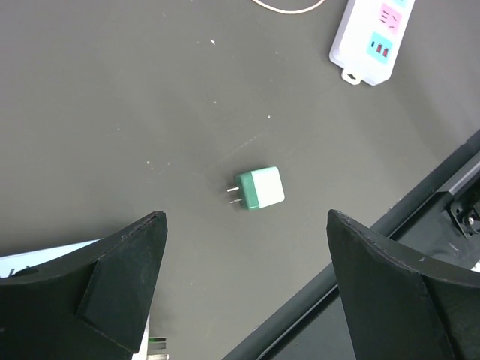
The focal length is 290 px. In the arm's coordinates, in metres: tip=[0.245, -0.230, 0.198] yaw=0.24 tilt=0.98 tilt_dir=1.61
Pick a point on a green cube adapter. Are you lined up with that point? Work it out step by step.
Green cube adapter: pixel (259, 187)
Going straight down, the gripper lands at: (201, 211)
Error right in the image ≈ 0.059 m
Error up in the image ≈ 0.027 m
Image right, in the arm's axes = (cos(yaw), sin(yaw)) = (cos(0.24), sin(0.24)) = (0.971, 0.238)
Image up, in the arm's axes = (-sin(yaw), cos(yaw)) = (-0.238, 0.971)
Move = error right × image right + error up × image up = 0.059 × (0.971, 0.238) + 0.027 × (-0.238, 0.971) = (0.051, 0.040) m
New position = tip + move = (0.245, -0.230) + (0.051, 0.040) = (0.296, -0.190) m
Distance to move = √(0.051² + 0.040²) = 0.065 m
Lined up (within 0.02 m)? 0.065 ≥ 0.02, so no
